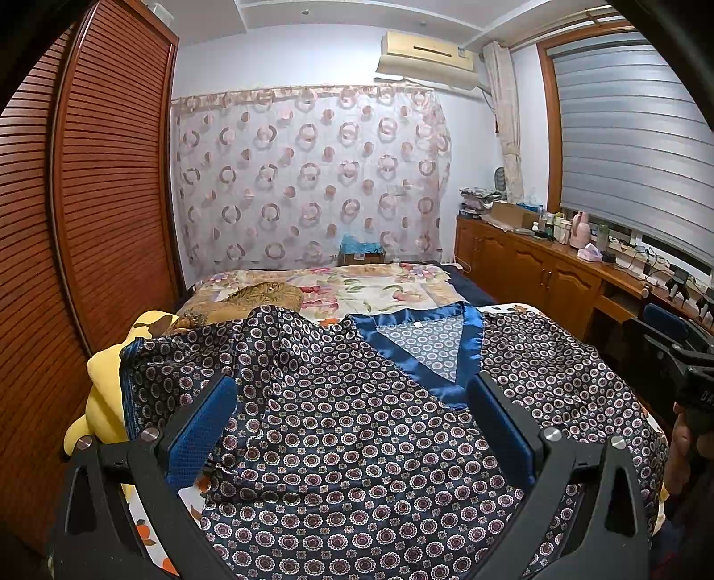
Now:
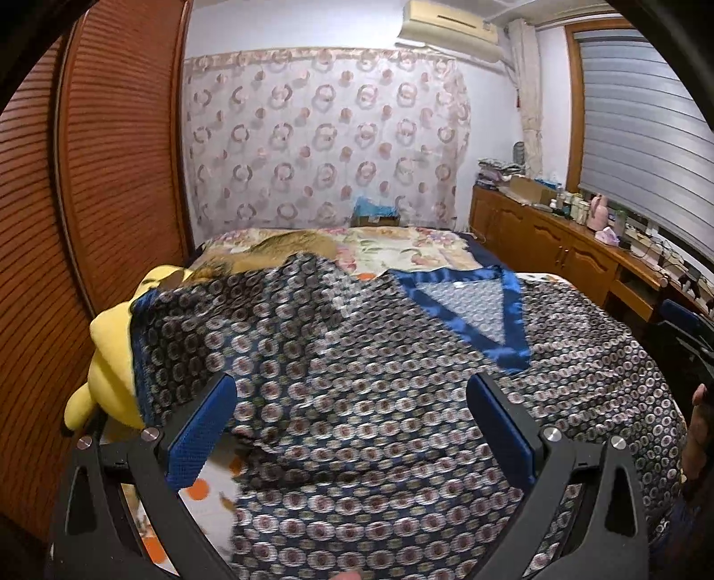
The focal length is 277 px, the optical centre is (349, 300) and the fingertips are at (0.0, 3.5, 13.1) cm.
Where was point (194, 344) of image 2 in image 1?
[170, 386]
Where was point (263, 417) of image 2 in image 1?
[224, 445]
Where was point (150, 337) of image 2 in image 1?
[137, 378]
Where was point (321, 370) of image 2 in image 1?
[275, 409]
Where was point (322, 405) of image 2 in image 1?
[273, 437]
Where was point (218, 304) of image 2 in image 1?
[193, 351]
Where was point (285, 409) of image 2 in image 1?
[241, 440]
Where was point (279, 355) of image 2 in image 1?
[238, 396]
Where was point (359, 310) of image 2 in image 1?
[317, 355]
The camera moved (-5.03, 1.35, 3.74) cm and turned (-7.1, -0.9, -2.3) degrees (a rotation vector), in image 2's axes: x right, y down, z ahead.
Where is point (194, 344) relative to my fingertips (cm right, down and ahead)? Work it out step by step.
Match in image 1: (170, 386)
Lens distortion: too large to triangulate
Depth ≈ 19.7 cm
Right of the camera ≈ -12.5 cm
Down from the camera ≈ 3.5 cm
From the fingertips = (right, down, depth) − fingertips = (-12.5, 3.5, 19.7) − (0.0, 3.5, 13.1) = (-12.5, 0.0, 6.6) cm
If I closed now, would that point be between the fingertips? no
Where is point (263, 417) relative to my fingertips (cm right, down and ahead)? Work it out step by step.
Match in image 1: (224, 445)
Lens distortion: too large to triangulate
Depth ≈ 18.2 cm
Right of the camera ≈ -6.2 cm
Down from the camera ≈ 8.5 cm
From the fingertips = (right, down, depth) − fingertips = (-6.2, 8.5, 18.2) − (0.0, 3.5, 13.1) = (-6.2, 5.0, 5.1) cm
If I closed now, would that point be between the fingertips? no
